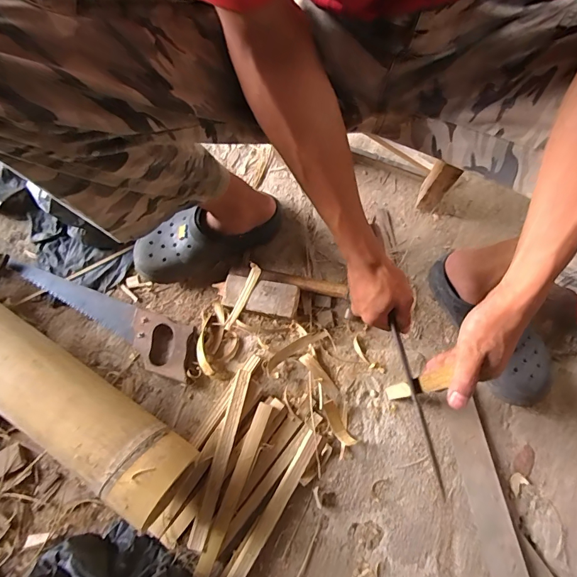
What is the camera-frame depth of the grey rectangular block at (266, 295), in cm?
69.3
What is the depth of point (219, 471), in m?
0.612
